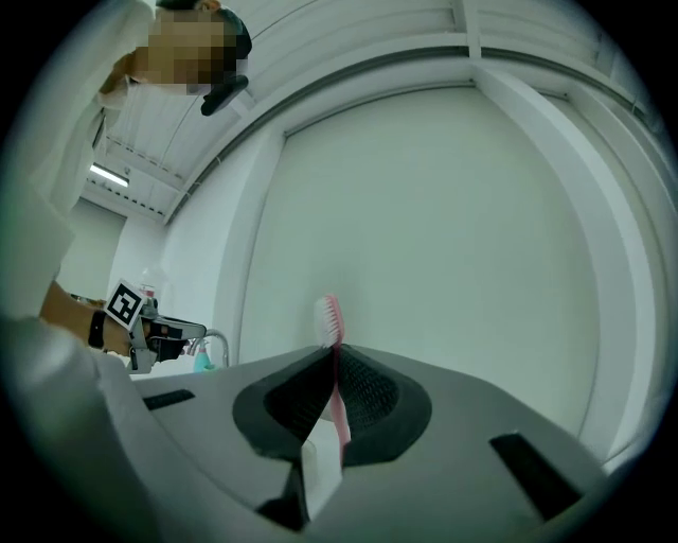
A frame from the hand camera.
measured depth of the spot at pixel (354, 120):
83.5 centimeters.
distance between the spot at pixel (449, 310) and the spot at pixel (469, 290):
8.4 centimeters.
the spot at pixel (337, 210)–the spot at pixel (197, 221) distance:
141.5 centimeters.
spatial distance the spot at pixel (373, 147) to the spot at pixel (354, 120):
41.5 centimeters.
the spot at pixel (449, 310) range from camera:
39.5 centimeters.
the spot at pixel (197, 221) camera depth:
116.5 centimeters.
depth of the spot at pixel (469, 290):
38.3 centimeters.
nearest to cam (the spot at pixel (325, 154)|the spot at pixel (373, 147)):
The spot at pixel (373, 147).
